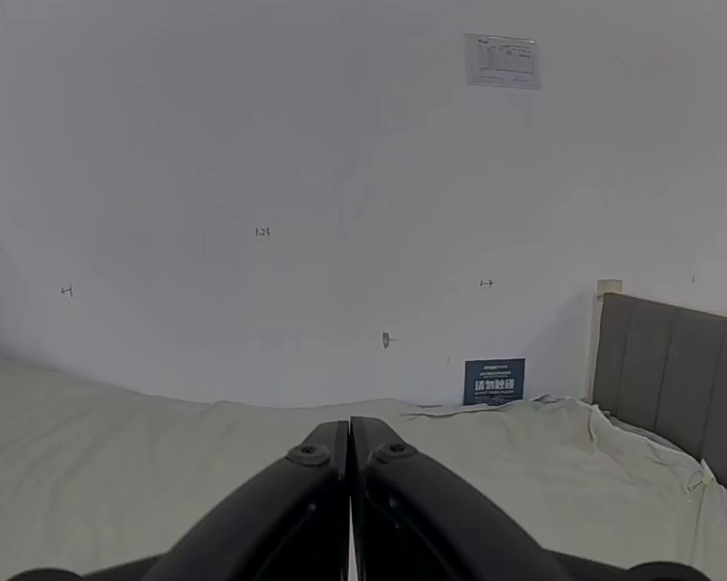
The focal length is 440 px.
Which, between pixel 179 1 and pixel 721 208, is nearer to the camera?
pixel 179 1

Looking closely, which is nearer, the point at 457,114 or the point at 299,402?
the point at 457,114

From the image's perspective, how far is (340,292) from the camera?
1170 millimetres

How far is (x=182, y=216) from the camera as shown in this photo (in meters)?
1.14

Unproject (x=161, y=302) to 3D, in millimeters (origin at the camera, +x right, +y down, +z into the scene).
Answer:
(-576, 44, 1168)

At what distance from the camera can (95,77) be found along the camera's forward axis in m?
1.09

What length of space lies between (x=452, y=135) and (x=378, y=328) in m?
0.56

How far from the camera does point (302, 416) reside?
1081 mm

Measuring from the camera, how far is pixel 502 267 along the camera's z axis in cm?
116.7

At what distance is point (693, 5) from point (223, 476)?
6.571ft

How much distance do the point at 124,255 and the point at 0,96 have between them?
0.82m

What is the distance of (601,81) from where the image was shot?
3.612 feet

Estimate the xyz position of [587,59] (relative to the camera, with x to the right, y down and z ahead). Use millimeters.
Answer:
(696, -684, 1093)

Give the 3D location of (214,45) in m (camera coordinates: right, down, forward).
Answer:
(-0.438, -0.703, 1.087)

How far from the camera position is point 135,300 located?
45.97 inches

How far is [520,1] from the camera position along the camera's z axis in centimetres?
107.4

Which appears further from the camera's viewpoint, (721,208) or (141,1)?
(721,208)

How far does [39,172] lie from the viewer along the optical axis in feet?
3.68

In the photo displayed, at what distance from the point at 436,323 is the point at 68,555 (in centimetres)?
98.8

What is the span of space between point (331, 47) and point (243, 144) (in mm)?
372

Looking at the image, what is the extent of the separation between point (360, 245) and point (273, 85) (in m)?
0.51
